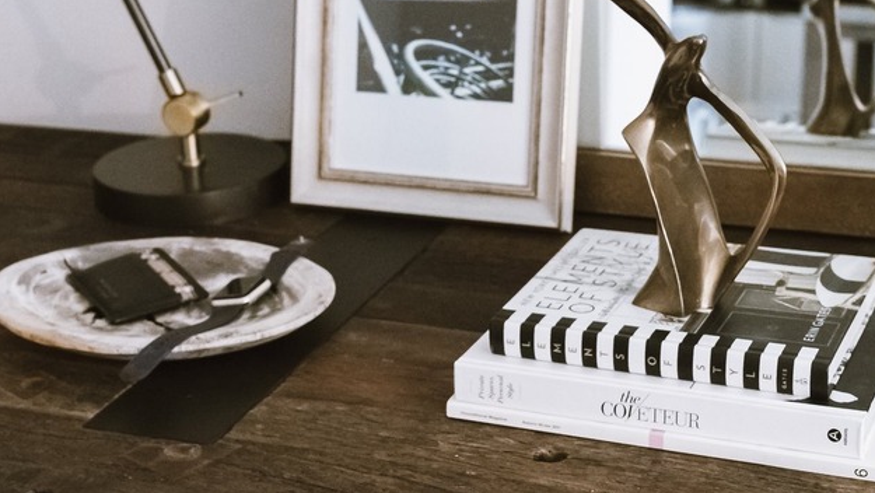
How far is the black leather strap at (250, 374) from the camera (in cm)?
108.3
